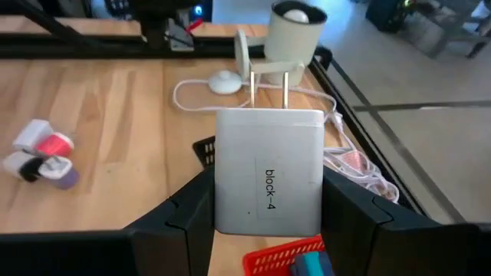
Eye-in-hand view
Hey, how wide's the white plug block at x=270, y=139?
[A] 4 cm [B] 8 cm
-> A
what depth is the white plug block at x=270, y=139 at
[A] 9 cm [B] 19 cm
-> A
